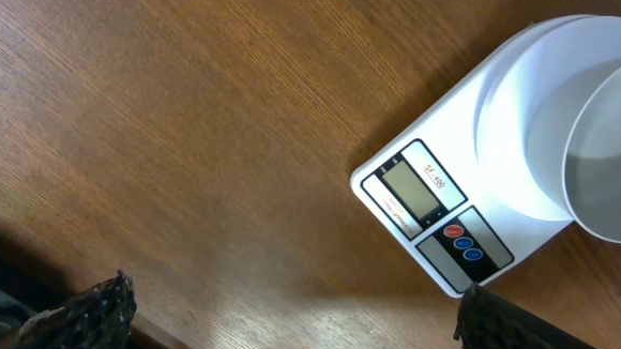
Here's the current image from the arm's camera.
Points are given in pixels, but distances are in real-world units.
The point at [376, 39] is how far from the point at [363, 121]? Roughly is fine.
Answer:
about 6 cm
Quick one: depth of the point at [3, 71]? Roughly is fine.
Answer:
about 23 cm
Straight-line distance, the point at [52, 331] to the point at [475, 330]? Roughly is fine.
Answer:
about 10 cm
